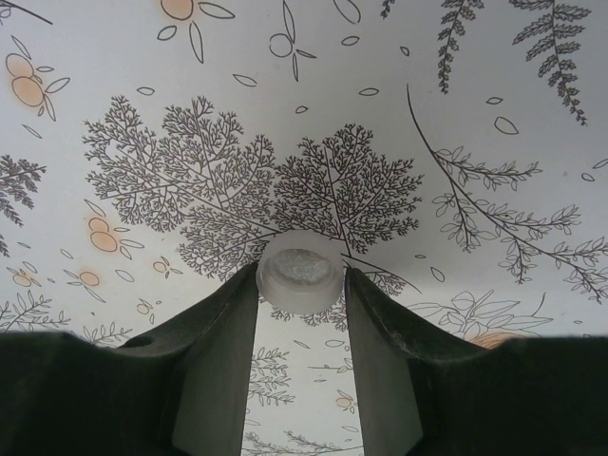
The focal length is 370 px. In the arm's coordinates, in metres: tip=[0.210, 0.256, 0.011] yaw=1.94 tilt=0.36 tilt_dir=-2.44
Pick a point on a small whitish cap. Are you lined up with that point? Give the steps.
Small whitish cap: pixel (300, 270)
Going straight down, the gripper lands at: (301, 274)
Offset right in the picture ≈ 0.000 m
Offset up in the picture ≈ 0.004 m
Picture right, in the arm's axes = (cos(yaw), sin(yaw)) = (cos(1.94), sin(1.94)) = (-0.361, 0.933)
Picture up, in the arm's axes = (-sin(yaw), cos(yaw)) = (-0.933, -0.361)
Move = offset right × picture right + offset up × picture up = 0.000 × (-0.361, 0.933) + 0.004 × (-0.933, -0.361) = (-0.004, -0.001) m
New position = tip + move = (0.210, 0.256) + (-0.004, -0.001) = (0.206, 0.255) m
Length of the move = √((-0.004)² + (-0.001)²) = 0.004 m
Lined up (within 0.02 m)? 0.004 < 0.02, so yes
